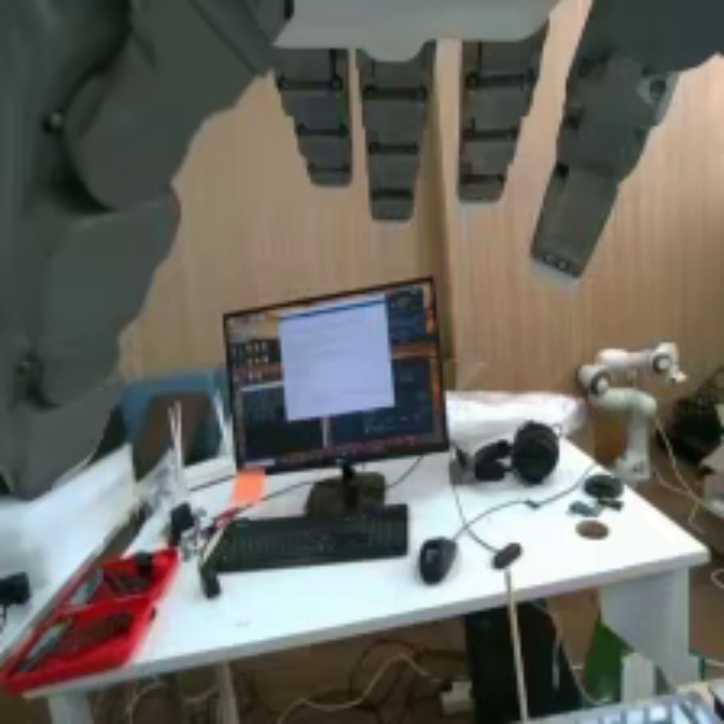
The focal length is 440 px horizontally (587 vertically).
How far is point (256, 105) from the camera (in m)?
2.47
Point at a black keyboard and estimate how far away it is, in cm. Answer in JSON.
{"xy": [244, 544], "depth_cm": 91.4}
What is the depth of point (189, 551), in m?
0.92
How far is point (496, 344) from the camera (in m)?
2.57
